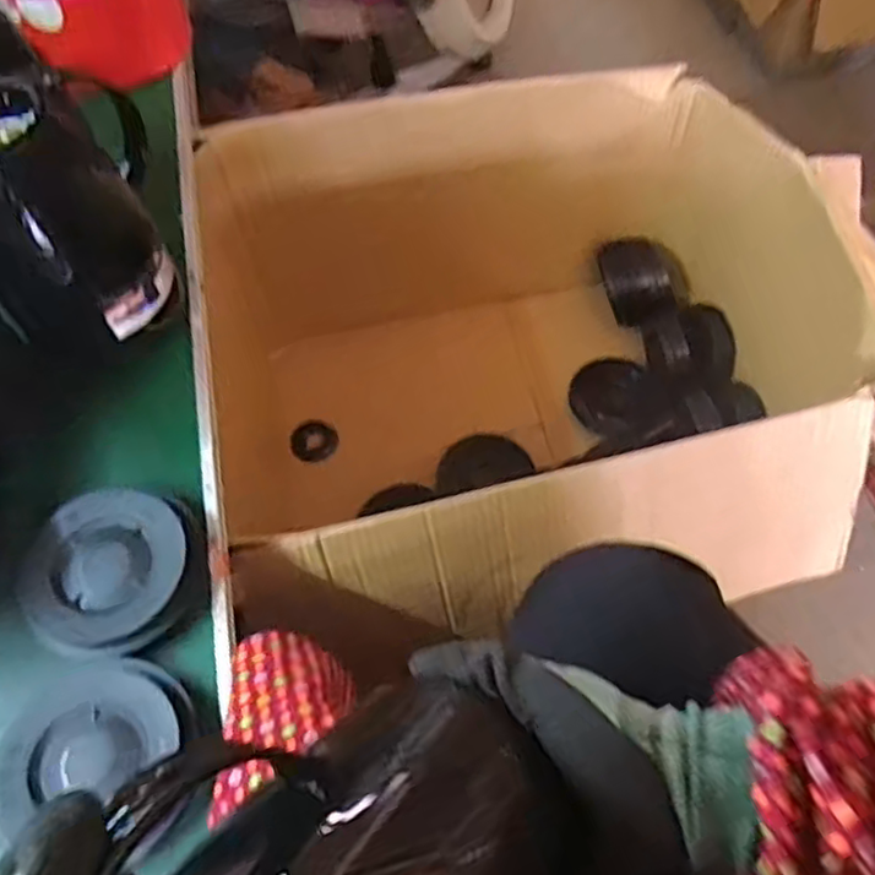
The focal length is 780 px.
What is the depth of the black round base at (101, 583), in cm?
53.8
